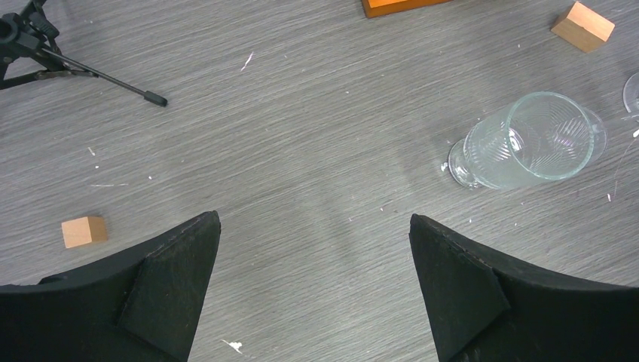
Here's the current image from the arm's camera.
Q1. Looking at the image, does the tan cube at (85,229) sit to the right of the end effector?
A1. No

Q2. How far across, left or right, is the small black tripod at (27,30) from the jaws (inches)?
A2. 9.8 inches left to line up with the small black tripod at (27,30).

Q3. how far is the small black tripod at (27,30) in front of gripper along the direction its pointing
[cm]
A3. Estimated 19.9 centimetres.

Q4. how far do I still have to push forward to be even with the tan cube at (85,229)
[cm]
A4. The tan cube at (85,229): 7.7 centimetres.

